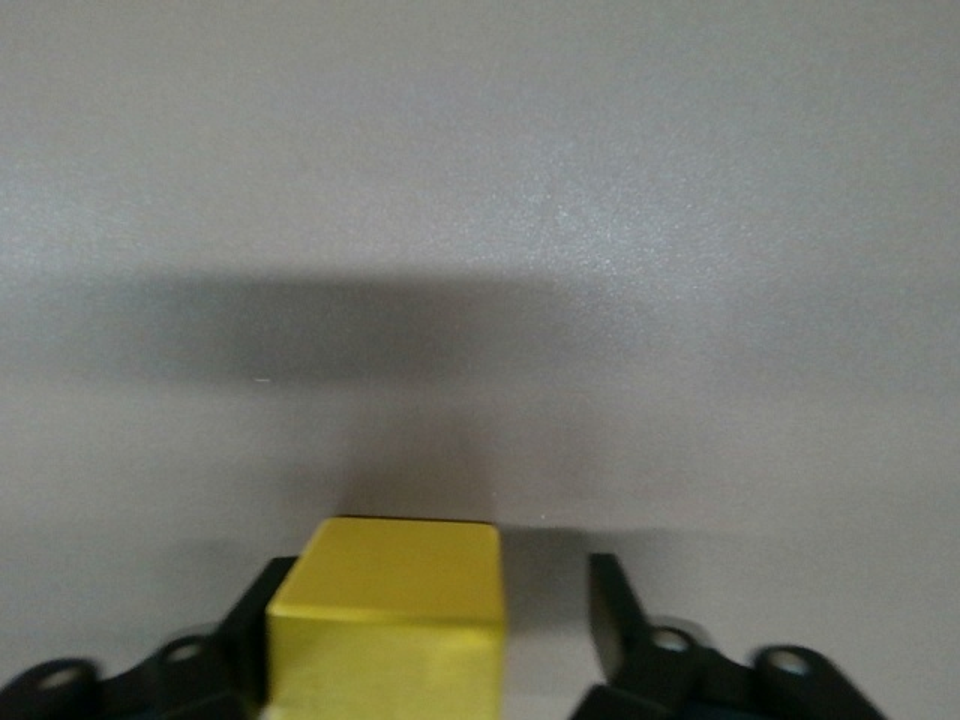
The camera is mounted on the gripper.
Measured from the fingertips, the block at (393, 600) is five centimetres away.
